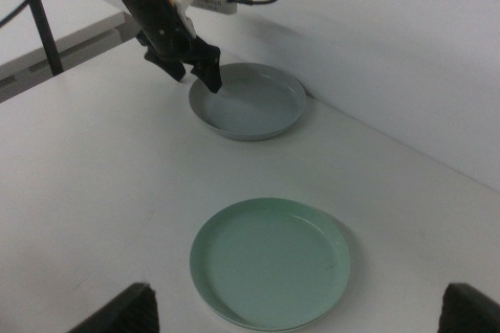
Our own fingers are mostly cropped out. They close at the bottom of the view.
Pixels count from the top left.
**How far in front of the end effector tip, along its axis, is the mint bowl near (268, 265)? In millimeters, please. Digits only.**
383

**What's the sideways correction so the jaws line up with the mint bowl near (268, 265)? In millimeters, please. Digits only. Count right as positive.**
-15

